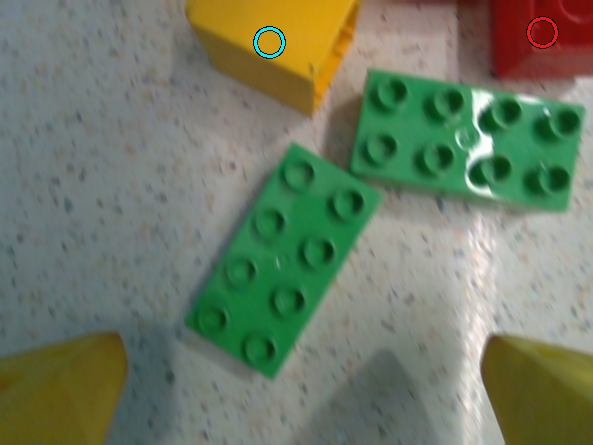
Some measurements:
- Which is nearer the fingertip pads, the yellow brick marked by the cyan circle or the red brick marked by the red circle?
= yellow brick
